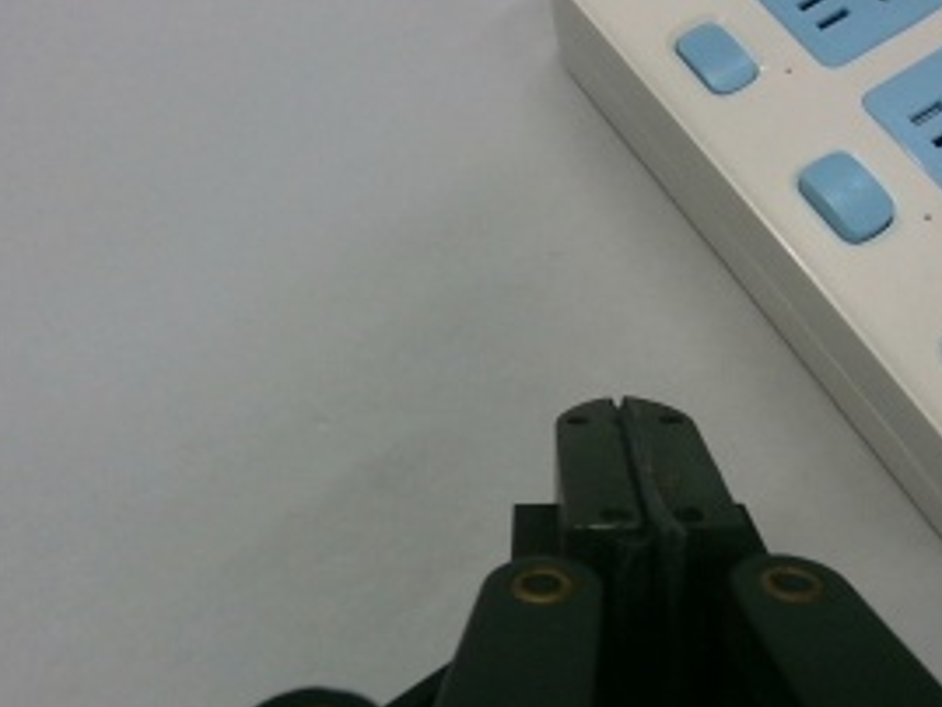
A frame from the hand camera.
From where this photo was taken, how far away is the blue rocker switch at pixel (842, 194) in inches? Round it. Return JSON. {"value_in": 6}
